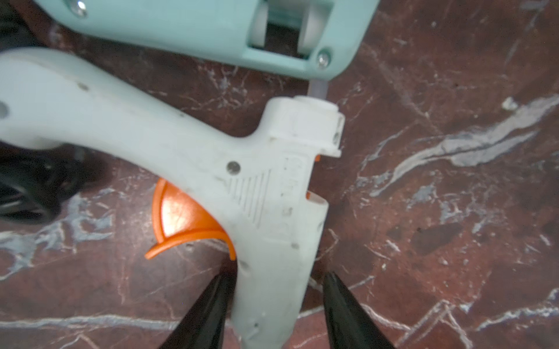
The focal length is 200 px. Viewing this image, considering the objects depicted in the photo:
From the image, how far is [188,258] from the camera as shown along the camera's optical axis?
0.308 feet

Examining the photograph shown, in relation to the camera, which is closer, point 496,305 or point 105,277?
point 105,277

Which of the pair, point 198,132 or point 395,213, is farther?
point 395,213

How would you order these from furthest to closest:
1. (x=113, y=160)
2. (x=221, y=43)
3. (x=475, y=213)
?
(x=475, y=213) → (x=113, y=160) → (x=221, y=43)

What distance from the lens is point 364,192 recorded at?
0.096 metres

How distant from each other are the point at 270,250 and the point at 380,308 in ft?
0.276

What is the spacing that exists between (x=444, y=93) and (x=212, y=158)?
10.6cm

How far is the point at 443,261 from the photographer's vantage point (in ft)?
0.354

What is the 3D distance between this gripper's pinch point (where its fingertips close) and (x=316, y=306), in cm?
2.9

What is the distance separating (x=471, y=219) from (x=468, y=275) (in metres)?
0.033

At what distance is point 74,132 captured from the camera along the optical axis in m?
0.061

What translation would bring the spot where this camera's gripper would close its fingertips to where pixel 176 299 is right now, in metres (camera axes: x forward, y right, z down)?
(0.002, -0.049, 0.008)

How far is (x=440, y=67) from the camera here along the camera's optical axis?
0.288 ft

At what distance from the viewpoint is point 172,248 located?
92 millimetres

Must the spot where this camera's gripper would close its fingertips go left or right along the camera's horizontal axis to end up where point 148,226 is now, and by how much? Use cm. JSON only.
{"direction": "left", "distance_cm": 5.8}

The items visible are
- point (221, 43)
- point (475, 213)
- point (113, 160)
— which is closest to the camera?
point (221, 43)

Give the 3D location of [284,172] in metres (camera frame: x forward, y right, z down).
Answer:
(0.068, 0.003, 0.000)

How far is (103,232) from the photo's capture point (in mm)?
88

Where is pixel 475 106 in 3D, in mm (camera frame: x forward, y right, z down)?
(93, 95, -29)

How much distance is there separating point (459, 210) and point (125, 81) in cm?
16.5

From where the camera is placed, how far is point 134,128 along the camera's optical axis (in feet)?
0.205

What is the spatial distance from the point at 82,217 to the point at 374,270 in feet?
0.466

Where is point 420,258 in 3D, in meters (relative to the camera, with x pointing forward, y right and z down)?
(0.106, 0.079, 0.044)

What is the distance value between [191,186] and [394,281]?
11.4cm

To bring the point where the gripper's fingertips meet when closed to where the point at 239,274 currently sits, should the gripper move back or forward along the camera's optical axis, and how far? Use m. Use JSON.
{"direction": "back", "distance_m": 0.017}

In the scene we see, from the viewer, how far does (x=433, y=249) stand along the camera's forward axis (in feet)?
0.347

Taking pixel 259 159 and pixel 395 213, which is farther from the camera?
pixel 395 213
